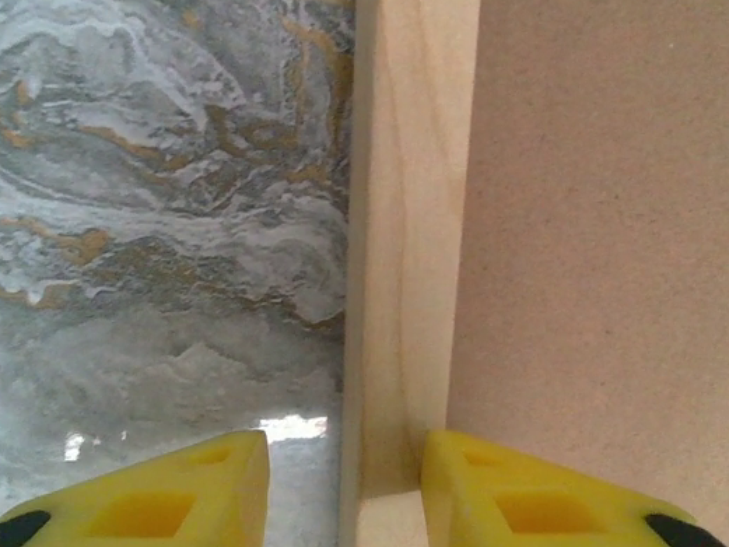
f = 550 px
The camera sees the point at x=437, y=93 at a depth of 8 centimetres.
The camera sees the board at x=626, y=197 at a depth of 10 centimetres.
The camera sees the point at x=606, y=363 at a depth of 11 centimetres.
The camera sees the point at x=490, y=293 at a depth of 10 centimetres.
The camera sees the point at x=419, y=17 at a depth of 7 centimetres.
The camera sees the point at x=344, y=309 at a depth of 10 centimetres.
